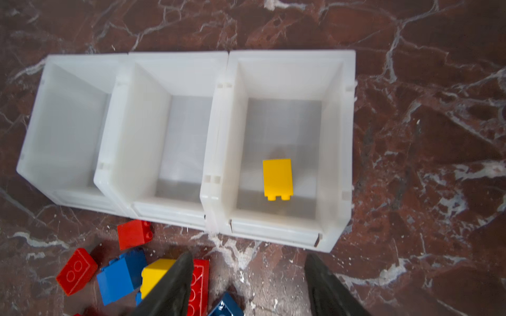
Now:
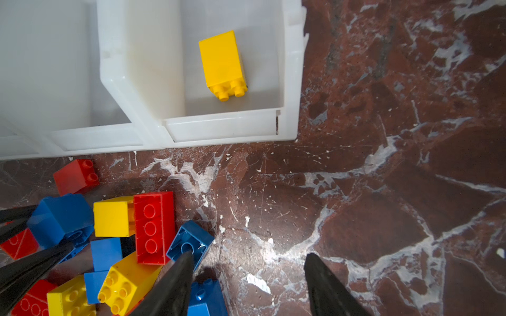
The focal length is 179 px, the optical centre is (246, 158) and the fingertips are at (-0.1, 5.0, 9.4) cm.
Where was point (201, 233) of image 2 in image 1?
[234, 307]
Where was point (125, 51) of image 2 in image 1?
[221, 179]
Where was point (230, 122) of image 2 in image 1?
[281, 232]
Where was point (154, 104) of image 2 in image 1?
[226, 209]
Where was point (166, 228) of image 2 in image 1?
[204, 297]
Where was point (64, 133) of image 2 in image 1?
[145, 205]
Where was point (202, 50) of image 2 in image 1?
[265, 168]
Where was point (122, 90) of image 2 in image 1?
[212, 204]
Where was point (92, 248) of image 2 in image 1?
[138, 299]
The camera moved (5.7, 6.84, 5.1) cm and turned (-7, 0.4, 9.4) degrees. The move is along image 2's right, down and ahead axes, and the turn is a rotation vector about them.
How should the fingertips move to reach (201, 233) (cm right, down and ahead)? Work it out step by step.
Match in image 1: (234, 307)
Lens distortion: small
Without the rotation = (234, 307) rotated by (7, -0.4, -9.4) degrees = (255, 273)
Disparity in x = 255 - 201 = 54 px
Pixels from centre = 255 - 246 = 9 px
Depth = (focal length × move right - pixels from centre × move ahead) / disparity = (179 × 5.7 - 9 × 5.1) / 54 = (1020.3 - 45.9) / 54 = 974.4 / 54 = 18.0 cm
Right of the camera ≈ -4.5 cm
Down from the camera ≈ 7.1 cm
From the fingertips = (right, down, depth) - fingertips = (-4.5, 7.1, 18.0) - (-0.1, 5.0, 9.4) = (-4.4, 2.1, 8.6) cm
Is that point where the fingertips would close? no
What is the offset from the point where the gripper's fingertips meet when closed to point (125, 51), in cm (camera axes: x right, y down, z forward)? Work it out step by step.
Match in image 1: (221, 179)
Lens distortion: small, but non-square pixels can throw off triangulation
Depth ≈ 11.6 cm
Right of the camera ≈ -7.9 cm
Down from the camera ≈ -6.5 cm
From the fingertips = (right, down, depth) - fingertips = (-7.9, -6.5, 11.6) - (-0.1, 5.0, 9.4) = (-7.8, -11.5, 2.2) cm
Is that point where the fingertips would close? no
